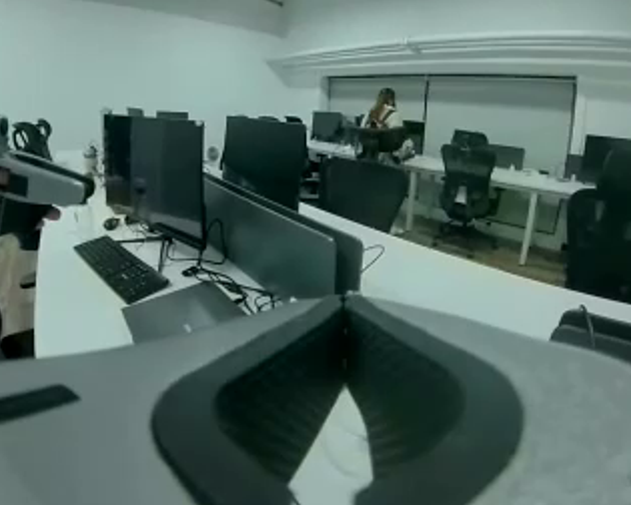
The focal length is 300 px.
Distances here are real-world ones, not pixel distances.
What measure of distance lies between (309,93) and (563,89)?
3.855 metres

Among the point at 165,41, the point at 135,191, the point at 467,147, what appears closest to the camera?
the point at 135,191

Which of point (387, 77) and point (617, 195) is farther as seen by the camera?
point (387, 77)

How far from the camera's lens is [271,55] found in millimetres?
4467

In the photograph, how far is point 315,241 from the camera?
0.658 meters

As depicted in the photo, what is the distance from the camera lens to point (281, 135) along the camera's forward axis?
0.951 meters

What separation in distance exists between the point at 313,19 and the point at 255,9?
108.3 centimetres

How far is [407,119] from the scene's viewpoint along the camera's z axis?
3.708m

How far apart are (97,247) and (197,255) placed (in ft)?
1.220

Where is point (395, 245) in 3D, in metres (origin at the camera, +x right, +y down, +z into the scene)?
(0.317, -0.020, 1.202)

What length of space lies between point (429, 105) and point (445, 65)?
57.0cm

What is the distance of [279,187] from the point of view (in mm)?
1025

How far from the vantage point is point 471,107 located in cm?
302.7

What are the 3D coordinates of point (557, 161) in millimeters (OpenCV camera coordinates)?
(2633, -809, 2598)

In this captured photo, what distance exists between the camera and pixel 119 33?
2934 millimetres

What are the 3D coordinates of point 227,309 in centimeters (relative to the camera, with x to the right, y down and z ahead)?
(-21.8, 14.7, 78.0)

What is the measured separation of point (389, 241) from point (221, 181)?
2.280 feet

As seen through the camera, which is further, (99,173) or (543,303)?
(99,173)

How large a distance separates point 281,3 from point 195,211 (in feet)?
17.756

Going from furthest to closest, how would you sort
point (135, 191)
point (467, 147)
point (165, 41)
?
1. point (165, 41)
2. point (467, 147)
3. point (135, 191)

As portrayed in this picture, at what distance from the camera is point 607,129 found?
2000 mm

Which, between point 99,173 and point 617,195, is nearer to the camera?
point 617,195

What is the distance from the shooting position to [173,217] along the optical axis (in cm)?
91.5
